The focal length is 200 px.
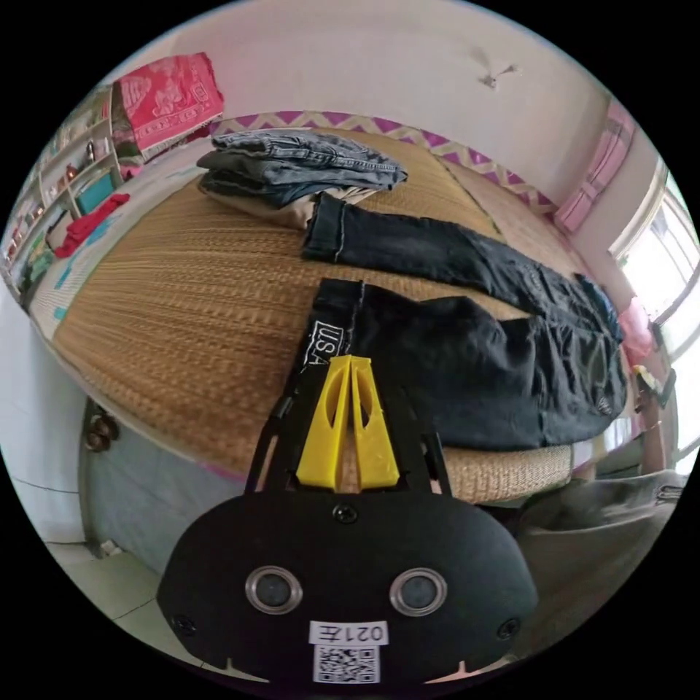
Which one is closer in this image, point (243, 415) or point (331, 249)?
point (243, 415)

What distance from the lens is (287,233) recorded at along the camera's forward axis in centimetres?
30.6

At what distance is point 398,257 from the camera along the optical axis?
0.997ft

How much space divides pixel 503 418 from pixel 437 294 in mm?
199

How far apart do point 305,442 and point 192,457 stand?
16.9 centimetres

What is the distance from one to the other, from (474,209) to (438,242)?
443 millimetres

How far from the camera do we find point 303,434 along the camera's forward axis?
0.249 feet

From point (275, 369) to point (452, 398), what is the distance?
0.195 m

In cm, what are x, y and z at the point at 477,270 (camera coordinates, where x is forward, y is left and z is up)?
(32.0, -23.3, 16.1)

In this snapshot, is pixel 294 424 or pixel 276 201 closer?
pixel 294 424

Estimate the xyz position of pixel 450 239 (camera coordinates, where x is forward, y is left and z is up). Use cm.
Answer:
(35.4, -20.4, 24.2)

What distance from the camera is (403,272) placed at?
0.297 meters

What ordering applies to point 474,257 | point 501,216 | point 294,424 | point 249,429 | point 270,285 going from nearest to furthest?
point 294,424, point 249,429, point 270,285, point 474,257, point 501,216

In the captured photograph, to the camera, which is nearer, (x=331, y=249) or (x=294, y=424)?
(x=294, y=424)

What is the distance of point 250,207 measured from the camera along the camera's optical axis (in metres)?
0.299

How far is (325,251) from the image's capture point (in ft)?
0.925

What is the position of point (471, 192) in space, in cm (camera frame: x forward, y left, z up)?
(69.7, -57.7, 79.0)

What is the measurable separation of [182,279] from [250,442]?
27.5 cm

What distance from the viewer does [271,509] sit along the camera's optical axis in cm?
4.6

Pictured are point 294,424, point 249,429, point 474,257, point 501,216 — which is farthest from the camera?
point 501,216

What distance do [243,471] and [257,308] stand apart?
18.3 centimetres

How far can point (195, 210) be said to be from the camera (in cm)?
33.5

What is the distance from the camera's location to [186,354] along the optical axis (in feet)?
0.637
